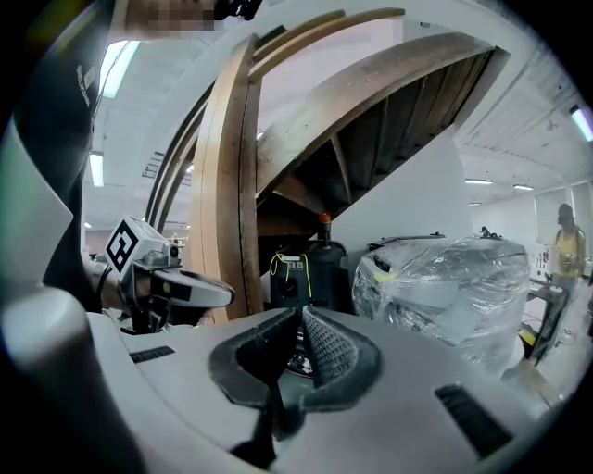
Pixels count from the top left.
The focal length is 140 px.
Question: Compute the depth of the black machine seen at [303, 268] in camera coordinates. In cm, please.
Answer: around 92.2 cm

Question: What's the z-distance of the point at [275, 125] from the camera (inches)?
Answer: around 17.0 in

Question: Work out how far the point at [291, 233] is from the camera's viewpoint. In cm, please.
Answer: around 117.6 cm

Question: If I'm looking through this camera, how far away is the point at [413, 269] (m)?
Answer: around 0.336 m

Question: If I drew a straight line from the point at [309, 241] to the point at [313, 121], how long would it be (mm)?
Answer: around 827 mm

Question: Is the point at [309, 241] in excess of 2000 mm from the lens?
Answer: no

